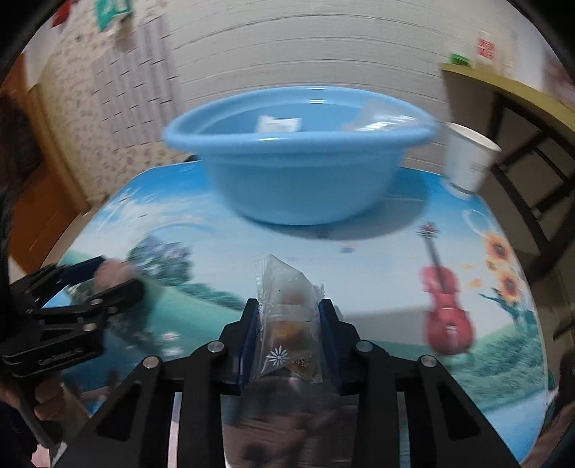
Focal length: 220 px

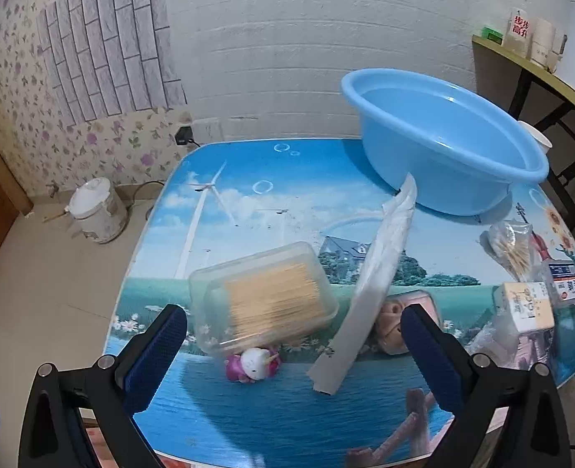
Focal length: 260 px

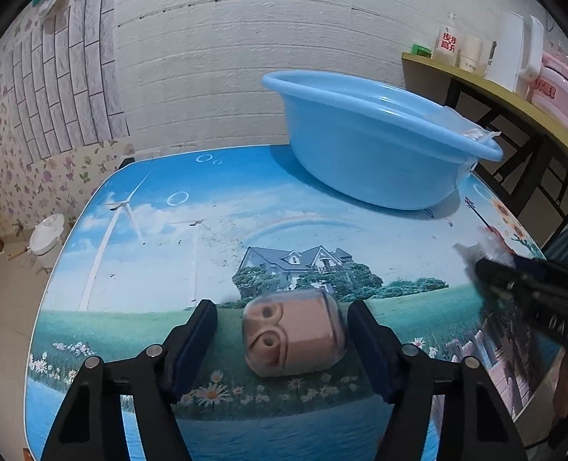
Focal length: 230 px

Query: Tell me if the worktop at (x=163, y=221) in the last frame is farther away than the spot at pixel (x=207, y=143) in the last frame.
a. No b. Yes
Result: a
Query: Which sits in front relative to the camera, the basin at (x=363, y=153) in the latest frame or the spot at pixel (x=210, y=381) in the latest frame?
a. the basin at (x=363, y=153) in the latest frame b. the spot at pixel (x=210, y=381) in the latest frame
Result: b
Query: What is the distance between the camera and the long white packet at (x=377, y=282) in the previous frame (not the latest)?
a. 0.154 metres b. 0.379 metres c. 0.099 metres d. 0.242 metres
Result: a
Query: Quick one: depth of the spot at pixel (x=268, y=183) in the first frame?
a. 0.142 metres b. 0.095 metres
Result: a
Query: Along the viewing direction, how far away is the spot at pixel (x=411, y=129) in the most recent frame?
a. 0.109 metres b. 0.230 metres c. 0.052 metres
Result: a
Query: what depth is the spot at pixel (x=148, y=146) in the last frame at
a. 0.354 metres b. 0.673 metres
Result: b
